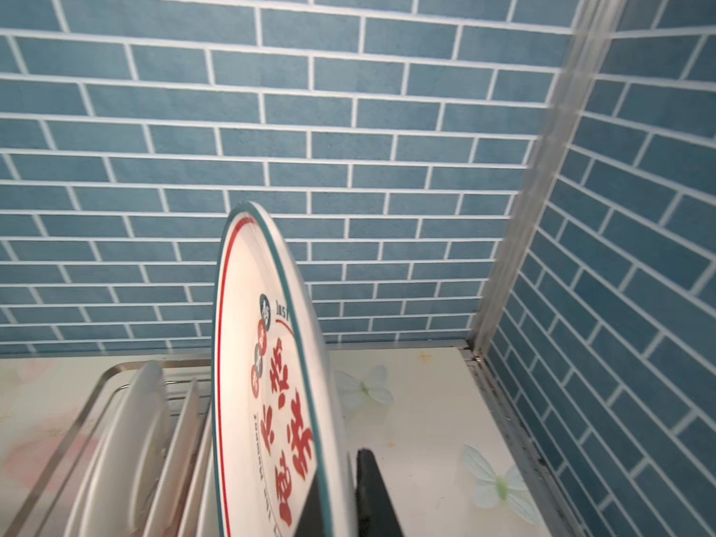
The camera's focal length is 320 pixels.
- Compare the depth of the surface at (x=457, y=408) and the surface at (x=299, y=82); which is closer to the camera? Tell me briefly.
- The surface at (x=299, y=82), by the look of it.
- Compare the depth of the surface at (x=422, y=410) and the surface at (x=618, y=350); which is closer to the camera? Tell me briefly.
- The surface at (x=618, y=350), by the look of it.
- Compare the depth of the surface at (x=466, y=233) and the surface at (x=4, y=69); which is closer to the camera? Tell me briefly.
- The surface at (x=4, y=69), by the look of it.
